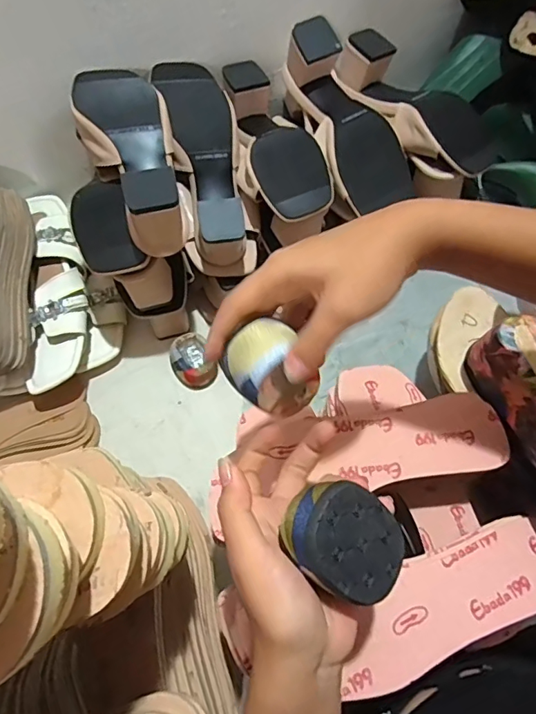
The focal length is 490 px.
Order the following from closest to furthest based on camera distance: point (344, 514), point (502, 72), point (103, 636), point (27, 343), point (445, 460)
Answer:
1. point (344, 514)
2. point (103, 636)
3. point (445, 460)
4. point (27, 343)
5. point (502, 72)

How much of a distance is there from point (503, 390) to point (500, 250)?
17.9 centimetres

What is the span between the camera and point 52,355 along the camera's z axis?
56.8 cm

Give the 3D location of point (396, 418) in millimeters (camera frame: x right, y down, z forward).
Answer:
(103, 50, 395)

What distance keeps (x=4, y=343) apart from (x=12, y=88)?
0.291m

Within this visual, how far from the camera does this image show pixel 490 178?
0.668 meters

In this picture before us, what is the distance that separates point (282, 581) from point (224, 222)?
0.380 m

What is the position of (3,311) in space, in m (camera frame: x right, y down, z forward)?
(-0.286, -0.050, 0.528)

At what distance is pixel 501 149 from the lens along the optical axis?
27.24 inches

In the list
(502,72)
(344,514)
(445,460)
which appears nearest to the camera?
(344,514)

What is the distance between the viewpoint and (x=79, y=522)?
17.6 centimetres

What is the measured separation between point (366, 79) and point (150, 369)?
0.450m

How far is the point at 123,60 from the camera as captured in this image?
55.3 centimetres

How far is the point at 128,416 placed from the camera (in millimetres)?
592

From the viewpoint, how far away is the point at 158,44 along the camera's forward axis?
54.9 centimetres

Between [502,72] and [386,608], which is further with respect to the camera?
[502,72]

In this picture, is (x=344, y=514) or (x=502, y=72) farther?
(x=502, y=72)

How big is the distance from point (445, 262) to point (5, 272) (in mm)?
475

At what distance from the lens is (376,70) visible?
0.608 metres

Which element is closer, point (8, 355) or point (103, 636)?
point (103, 636)

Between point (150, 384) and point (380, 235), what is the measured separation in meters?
0.421

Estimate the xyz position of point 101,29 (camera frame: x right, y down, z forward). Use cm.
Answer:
(-17.9, -35.2, 52.6)

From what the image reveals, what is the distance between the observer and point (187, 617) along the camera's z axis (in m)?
0.384
